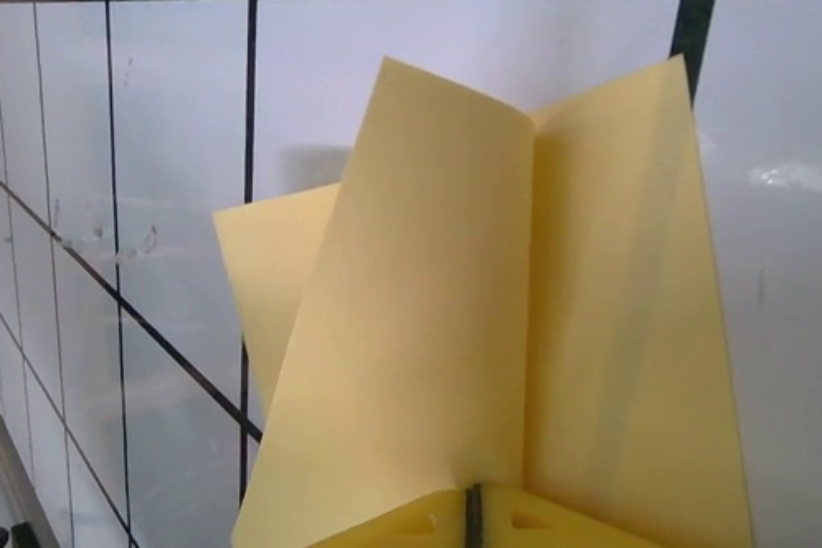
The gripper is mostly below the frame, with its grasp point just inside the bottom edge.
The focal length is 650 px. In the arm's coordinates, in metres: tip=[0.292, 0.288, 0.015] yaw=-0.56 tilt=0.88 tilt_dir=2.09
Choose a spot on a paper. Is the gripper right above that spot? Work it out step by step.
Paper: pixel (398, 406)
Going straight down, the gripper lands at: (503, 511)
Error right in the picture ~ -0.007 m
Error up in the picture ~ 0.018 m
Picture right, in the arm's axes = (cos(yaw), sin(yaw)) = (cos(-0.56), sin(-0.56)) = (0.847, -0.531)
Picture up, in the arm's axes = (-sin(yaw), cos(yaw)) = (0.531, 0.847)
Move = error right * picture right + error up * picture up = -0.007 * (0.847, -0.531) + 0.018 * (0.531, 0.847) = (0.004, 0.019) m
Goal = tip + move = (0.292, 0.288) + (0.004, 0.019) = (0.296, 0.307) m
Length of the move = sqrt(0.004**2 + 0.019**2) = 0.019 m
Lined up (within 0.02 m)? 0.019 < 0.02, so yes
